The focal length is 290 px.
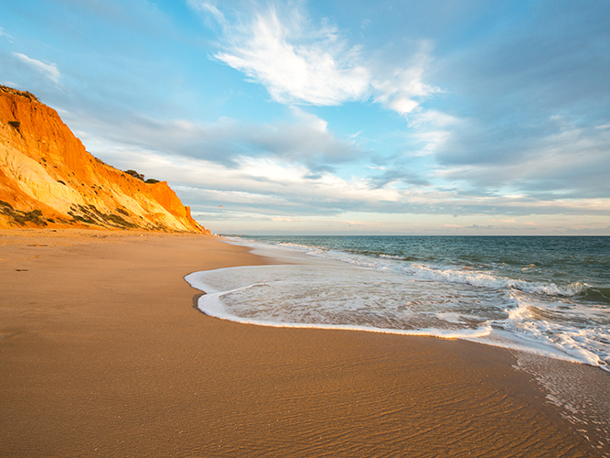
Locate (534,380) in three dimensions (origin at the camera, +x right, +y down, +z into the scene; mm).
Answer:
(2201, 1452, 2747)

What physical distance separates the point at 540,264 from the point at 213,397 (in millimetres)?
20399

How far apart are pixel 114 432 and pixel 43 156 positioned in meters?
36.6

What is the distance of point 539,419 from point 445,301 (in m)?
4.39

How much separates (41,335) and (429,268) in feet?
43.6

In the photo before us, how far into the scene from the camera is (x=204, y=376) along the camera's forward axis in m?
2.47

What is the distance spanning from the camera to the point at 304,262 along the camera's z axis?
14518 mm

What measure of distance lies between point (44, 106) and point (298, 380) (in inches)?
1620

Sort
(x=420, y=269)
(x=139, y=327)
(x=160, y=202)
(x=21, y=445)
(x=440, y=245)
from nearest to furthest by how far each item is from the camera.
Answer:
(x=21, y=445)
(x=139, y=327)
(x=420, y=269)
(x=440, y=245)
(x=160, y=202)

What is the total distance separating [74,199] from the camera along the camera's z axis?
2678 centimetres

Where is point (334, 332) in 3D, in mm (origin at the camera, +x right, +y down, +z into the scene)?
(401, 1385, 3921)

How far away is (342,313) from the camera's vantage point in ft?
16.3

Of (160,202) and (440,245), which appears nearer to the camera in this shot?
(440,245)

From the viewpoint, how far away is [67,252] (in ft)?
31.8

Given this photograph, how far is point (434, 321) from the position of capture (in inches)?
184

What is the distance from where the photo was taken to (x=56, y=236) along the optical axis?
14.5 metres

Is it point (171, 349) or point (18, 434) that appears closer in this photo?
point (18, 434)

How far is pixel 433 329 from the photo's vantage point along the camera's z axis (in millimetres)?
4240

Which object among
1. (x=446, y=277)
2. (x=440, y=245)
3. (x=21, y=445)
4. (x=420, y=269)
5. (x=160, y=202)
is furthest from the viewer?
(x=160, y=202)

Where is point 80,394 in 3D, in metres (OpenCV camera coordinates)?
(-1.57, 1.16, 2.09)

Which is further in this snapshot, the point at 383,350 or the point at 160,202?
the point at 160,202

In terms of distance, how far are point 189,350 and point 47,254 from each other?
865 cm

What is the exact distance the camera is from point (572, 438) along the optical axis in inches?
74.4
